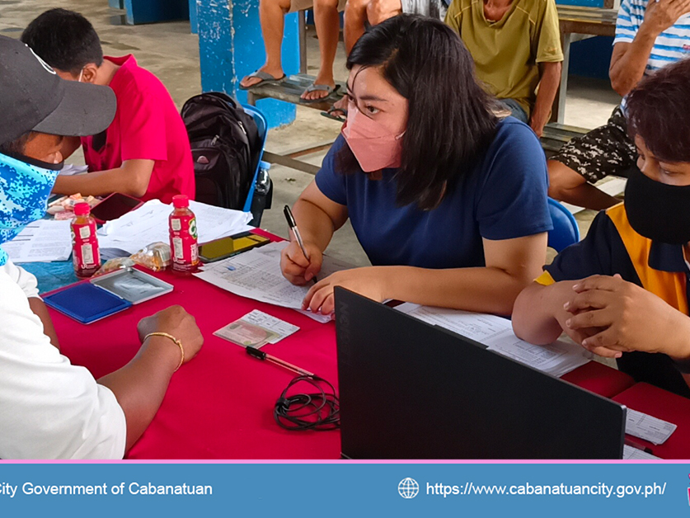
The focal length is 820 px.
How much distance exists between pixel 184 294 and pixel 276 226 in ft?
8.29

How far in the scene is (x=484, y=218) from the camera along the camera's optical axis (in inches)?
77.2

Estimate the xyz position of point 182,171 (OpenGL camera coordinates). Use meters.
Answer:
(-0.59, 0.31, -2.93)

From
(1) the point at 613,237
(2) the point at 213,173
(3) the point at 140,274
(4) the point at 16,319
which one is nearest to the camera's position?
(4) the point at 16,319

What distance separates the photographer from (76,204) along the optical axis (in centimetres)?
205

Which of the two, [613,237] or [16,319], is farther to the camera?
[613,237]

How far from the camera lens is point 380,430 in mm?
1165

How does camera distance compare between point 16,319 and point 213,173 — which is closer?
point 16,319

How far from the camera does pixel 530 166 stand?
6.31 ft

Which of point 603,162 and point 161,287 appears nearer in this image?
point 161,287

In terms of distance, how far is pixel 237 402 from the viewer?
1.51 metres

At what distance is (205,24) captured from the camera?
5.94m

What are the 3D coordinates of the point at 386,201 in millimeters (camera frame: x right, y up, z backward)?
(106, 149, -2137)

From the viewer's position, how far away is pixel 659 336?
135 centimetres

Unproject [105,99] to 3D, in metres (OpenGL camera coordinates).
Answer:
(-0.45, 0.30, -1.51)

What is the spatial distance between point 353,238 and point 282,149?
169cm

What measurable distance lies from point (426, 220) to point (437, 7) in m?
2.91

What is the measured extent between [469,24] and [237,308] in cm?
274

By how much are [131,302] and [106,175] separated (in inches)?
38.9

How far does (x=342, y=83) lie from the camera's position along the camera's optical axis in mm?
5272

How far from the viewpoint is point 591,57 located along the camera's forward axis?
7.42 m

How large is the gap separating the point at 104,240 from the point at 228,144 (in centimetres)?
99

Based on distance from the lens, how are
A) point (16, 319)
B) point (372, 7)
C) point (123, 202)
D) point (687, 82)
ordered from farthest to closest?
1. point (372, 7)
2. point (123, 202)
3. point (687, 82)
4. point (16, 319)
